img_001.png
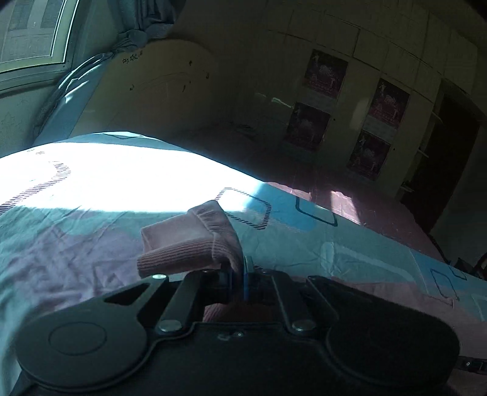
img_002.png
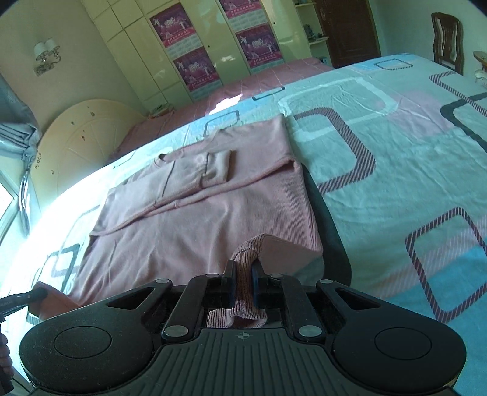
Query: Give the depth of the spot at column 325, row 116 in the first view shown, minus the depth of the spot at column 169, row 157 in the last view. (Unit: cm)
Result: 155 cm
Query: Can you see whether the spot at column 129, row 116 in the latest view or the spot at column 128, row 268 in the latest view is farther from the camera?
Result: The spot at column 129, row 116 in the latest view
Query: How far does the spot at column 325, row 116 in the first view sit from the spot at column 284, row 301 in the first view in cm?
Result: 242 cm
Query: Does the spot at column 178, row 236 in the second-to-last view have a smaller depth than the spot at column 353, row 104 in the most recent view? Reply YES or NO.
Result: YES
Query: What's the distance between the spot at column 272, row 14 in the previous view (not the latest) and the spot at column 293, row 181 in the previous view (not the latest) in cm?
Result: 188 cm
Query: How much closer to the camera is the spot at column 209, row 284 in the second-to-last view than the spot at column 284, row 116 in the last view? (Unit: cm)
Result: 38 cm
